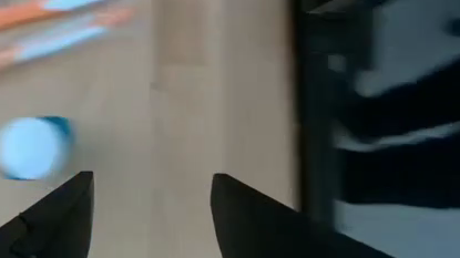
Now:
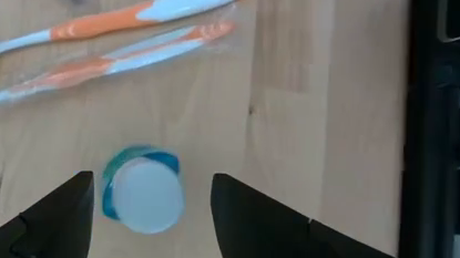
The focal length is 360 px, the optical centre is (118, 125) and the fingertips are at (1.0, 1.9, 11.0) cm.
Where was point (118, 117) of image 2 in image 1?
[31, 101]
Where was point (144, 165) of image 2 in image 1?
[27, 123]
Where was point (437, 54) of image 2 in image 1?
[307, 25]
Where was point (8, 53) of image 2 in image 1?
out of view
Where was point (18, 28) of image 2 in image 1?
out of view
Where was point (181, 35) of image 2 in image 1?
[85, 22]
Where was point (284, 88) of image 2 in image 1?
[182, 62]
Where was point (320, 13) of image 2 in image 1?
out of view
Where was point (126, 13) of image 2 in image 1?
[33, 5]
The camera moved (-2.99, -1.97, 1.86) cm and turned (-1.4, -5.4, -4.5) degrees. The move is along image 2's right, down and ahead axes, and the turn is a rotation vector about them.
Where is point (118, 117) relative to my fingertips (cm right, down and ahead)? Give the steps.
Same point in image 1: (31, 101)
Lens distortion: small
With the camera's turn undone = (31, 101) rotated by (1.4, 5.4, 4.5) degrees = (68, 87)
Shift in x = 68 - 118 = -50 px
Pixels from centre = 68 - 118 = -50 px
Depth = (focal length * move right - pixels from centre * move ahead) / shift = (360 * (-2.99) - (-50) * 1.86) / (-50) = (-1076.4 - (-93)) / (-50) = -983.4 / (-50) = 19.7 cm
Right of the camera = (x - centre x) * depth / focal length = (118 - 118) * 19.7 / 360 = 0.0 cm
Down from the camera = (y - centre y) * depth / focal length = (117 - 125) * 19.7 / 360 = -0.4 cm
From the fingertips = (right, down, depth) - fingertips = (0.0, -0.4, 19.7) - (1.0, 1.9, 11.0) = (-1.0, -2.3, 8.7) cm
If I closed now, would that point be between the fingertips? no
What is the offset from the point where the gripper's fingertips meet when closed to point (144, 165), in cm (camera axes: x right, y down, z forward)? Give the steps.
Same point in image 1: (27, 123)
Lens distortion: small
With the camera's turn undone = (27, 123) rotated by (1.4, 5.4, 4.5) degrees = (63, 109)
Shift in x = 63 - 144 = -81 px
Pixels from centre = 63 - 118 = -55 px
Depth = (focal length * move right - pixels from centre * move ahead) / shift = (360 * (-2.99) - (-55) * 1.86) / (-81) = (-1076.4 - (-102.3)) / (-81) = -974.1 / (-81) = 12.0 cm
Right of the camera = (x - centre x) * depth / focal length = (144 - 118) * 12.0 / 360 = 0.9 cm
Down from the camera = (y - centre y) * depth / focal length = (165 - 125) * 12.0 / 360 = 1.3 cm
From the fingertips = (right, down, depth) - fingertips = (0.9, 1.3, 12.0) - (1.0, 1.9, 11.0) = (-0.1, -0.6, 1.0) cm
If I closed now, would that point be between the fingertips? maybe
